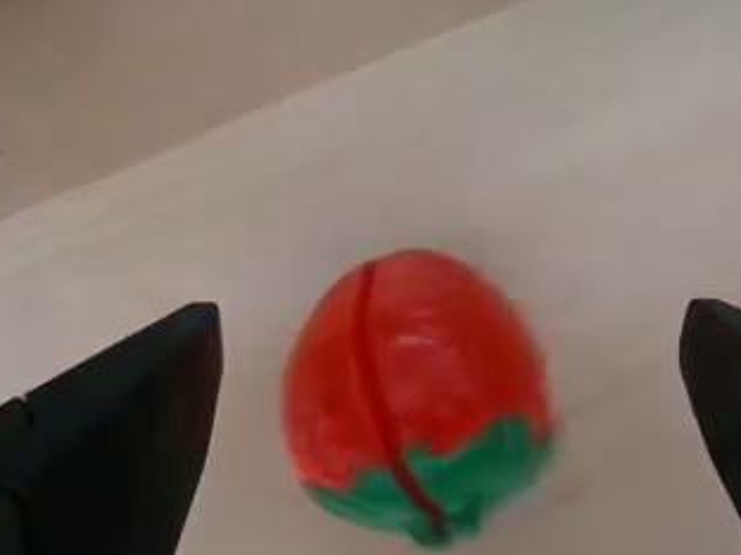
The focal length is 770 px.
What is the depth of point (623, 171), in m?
0.157
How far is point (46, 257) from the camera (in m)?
0.162
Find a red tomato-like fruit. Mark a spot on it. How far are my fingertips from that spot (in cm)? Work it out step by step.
Where the fingertips would meet: at (434, 336), depth ≈ 11.0 cm
Red tomato-like fruit: at (414, 397), depth ≈ 11.7 cm
Ahead = object depth - fingertip depth = 11.7 - 11.0 = 0.7 cm
Right of the fingertips ≈ -0.2 cm
Down from the fingertips ≈ 1.1 cm
Straight-line distance = √(ahead² + right² + down²) = √(0.7² + (-0.2)² + 1.1²) = 1.3 cm
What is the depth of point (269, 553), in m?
0.153
